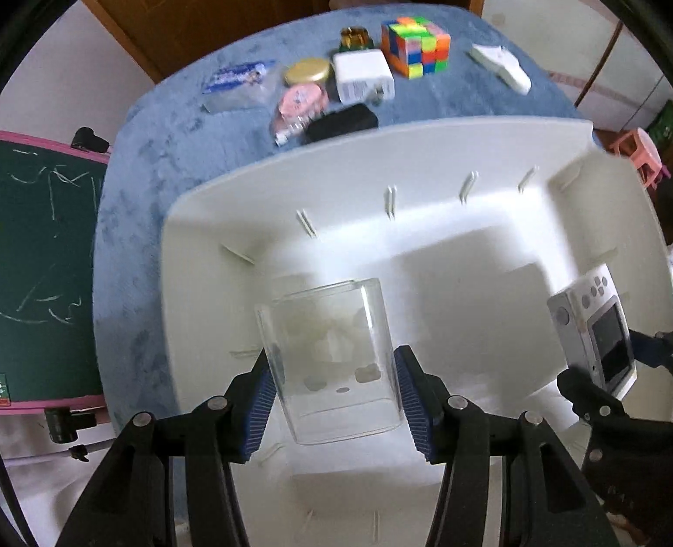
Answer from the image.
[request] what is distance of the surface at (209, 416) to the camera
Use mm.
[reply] 65 millimeters
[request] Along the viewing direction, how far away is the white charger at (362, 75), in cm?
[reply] 19.2 centimeters
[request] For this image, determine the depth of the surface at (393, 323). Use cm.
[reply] 17.2 centimeters
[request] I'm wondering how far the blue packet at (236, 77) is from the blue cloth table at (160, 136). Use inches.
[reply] 5.2 inches
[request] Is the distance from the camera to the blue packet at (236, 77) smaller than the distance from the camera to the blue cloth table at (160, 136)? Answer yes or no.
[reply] yes
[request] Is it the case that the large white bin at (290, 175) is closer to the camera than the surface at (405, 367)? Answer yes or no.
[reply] no
